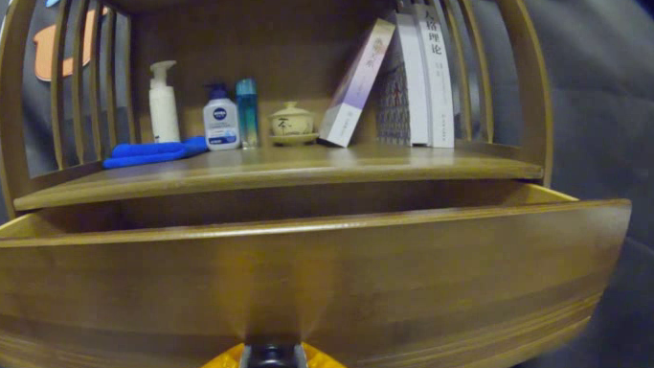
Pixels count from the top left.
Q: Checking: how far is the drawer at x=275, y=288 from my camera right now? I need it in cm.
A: About 12.2cm
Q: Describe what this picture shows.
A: A wooden shelf unit holds a blue cloth, some bottles, a small lidded cup on a saucer and several books, above an open drawer with the gripper at its front.
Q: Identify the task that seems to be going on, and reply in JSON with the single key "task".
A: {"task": "opening or closing a wooden drawer"}
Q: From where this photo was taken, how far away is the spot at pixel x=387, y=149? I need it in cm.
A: About 38.4cm
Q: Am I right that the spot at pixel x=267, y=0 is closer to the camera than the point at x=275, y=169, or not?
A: Nope
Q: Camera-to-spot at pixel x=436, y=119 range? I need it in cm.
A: About 42.1cm
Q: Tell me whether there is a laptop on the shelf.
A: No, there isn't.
